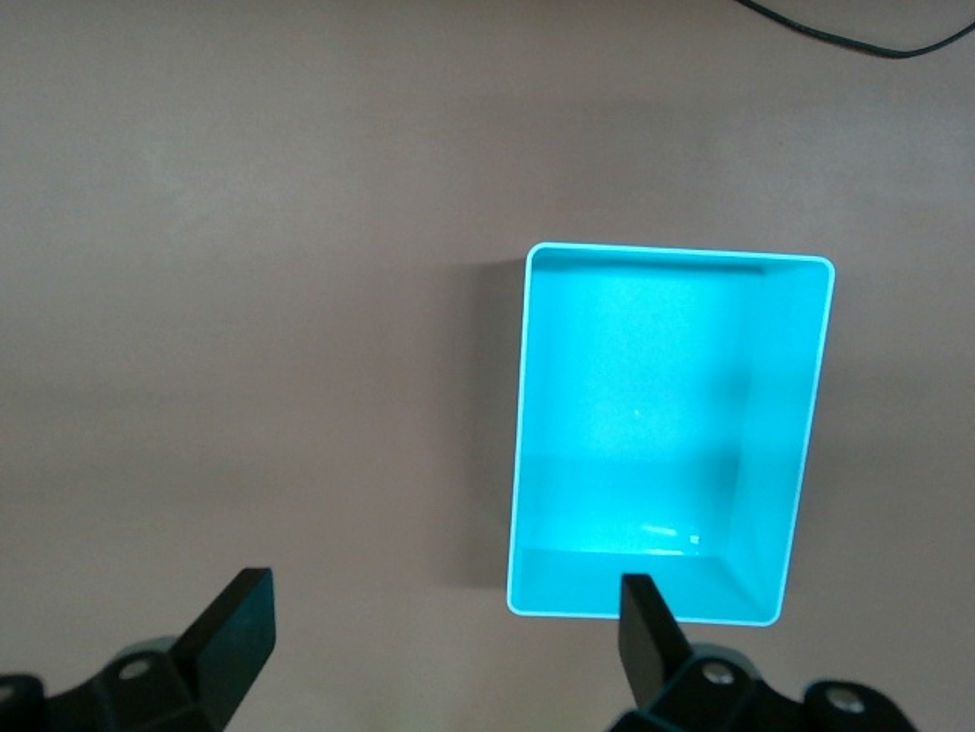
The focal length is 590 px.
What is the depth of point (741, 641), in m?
0.634
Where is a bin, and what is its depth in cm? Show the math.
Location: (792, 443)
Opposite edges: (517, 427), (808, 444)
Span in pixels = √((808 − 517)² + (444 − 427)²) = 291 px
Real span ≈ 25.8 cm
Distance from the camera = focal length × real span / span in pixels = 590 × 25.8 / 291 = 52.3 cm
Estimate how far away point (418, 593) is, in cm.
62.7
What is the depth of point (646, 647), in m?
0.122
